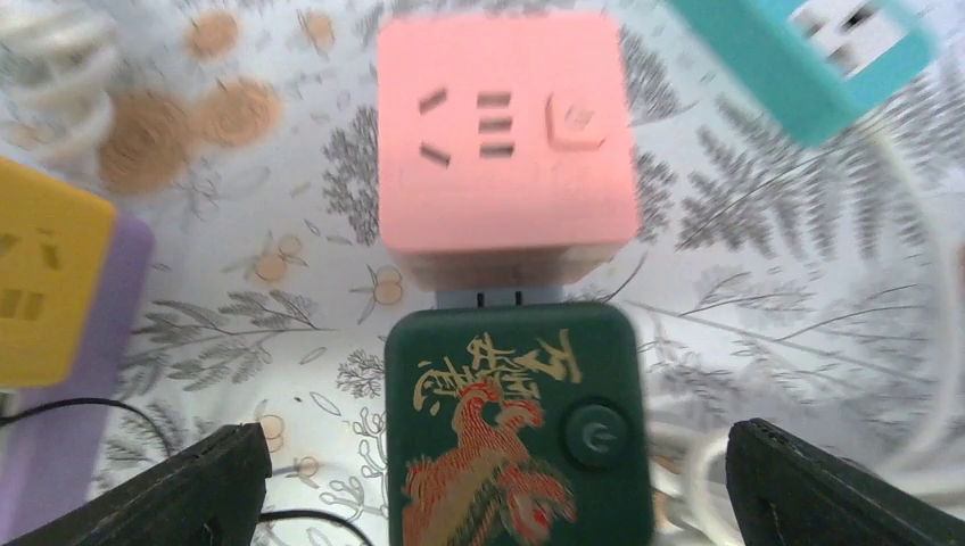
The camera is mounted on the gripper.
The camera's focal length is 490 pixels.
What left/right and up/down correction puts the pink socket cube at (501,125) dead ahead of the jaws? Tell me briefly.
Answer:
1 millimetre to the right and 54 millimetres up, then it's aligned.
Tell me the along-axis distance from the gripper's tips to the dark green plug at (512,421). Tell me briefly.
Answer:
The dark green plug at (512,421) is 8 millimetres ahead.
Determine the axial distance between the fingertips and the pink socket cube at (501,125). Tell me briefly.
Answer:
About 46 millimetres.
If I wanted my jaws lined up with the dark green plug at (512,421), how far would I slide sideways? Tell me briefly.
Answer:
I'd say 4 millimetres to the right.
